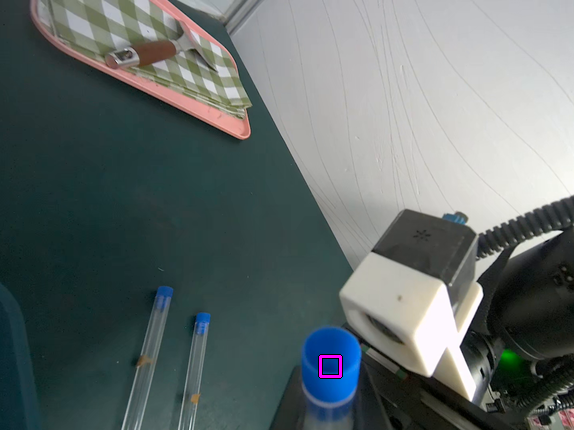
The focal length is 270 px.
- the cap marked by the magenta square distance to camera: 3 inches
